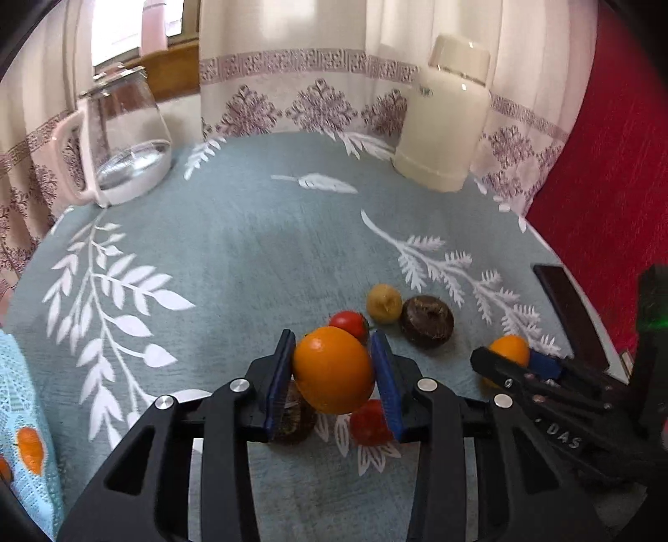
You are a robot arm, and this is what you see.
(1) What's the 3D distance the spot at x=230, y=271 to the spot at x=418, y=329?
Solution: Around 16 cm.
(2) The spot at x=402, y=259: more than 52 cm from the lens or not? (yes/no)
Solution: No.
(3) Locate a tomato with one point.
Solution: x=369, y=422
